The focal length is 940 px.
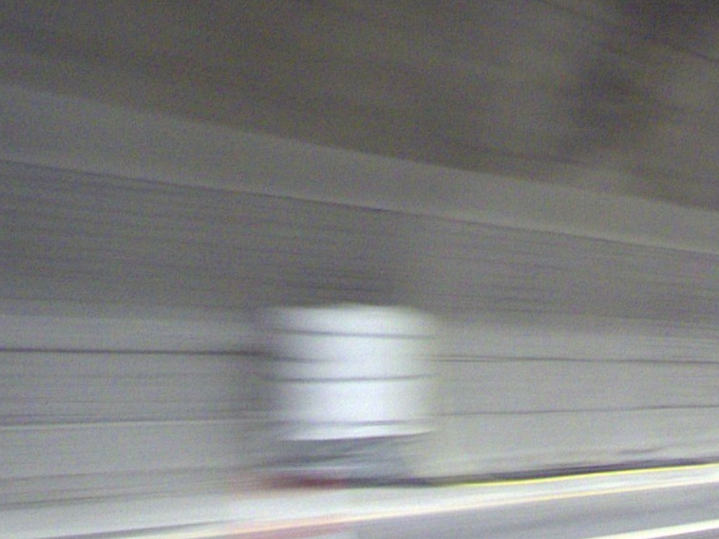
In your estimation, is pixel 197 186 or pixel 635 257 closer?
pixel 197 186

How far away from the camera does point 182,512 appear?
29.0ft

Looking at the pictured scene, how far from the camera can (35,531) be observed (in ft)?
26.5

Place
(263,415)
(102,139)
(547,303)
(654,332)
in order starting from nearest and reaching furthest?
1. (102,139)
2. (263,415)
3. (547,303)
4. (654,332)

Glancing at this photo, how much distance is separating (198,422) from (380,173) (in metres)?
3.32

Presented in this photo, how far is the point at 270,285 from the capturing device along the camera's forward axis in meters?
10.8

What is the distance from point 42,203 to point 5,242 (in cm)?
47

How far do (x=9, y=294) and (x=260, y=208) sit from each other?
8.29ft

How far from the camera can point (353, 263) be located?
1123cm

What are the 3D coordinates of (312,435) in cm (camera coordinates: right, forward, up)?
(-46, 987, -164)

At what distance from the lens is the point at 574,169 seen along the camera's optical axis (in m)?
12.2

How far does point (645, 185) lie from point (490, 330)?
3.06 metres

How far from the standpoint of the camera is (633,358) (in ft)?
44.0

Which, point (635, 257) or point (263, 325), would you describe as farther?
point (635, 257)

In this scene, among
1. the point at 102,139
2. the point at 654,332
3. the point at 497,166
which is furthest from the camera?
the point at 654,332

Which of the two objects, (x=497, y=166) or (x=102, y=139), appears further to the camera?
(x=497, y=166)

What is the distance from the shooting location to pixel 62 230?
9.77m

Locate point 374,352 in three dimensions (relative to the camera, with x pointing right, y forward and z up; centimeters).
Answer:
(17, 1020, -86)

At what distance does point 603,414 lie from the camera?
12830mm

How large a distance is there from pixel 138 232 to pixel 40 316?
119 cm

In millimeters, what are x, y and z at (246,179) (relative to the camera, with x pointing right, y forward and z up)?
(-1118, 10386, 880)

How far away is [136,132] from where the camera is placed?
32.2 ft

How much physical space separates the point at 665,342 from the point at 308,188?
6.25 meters
